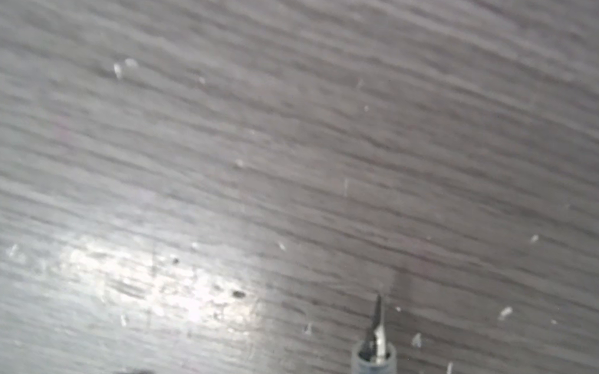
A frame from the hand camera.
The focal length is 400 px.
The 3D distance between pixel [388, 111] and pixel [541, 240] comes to 4.3 cm.
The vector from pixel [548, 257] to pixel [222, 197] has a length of 7.3 cm.
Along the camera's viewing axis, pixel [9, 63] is 9.0 cm out.
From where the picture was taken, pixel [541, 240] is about 8.0 cm away.
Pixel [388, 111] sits 8.0 cm from the camera.
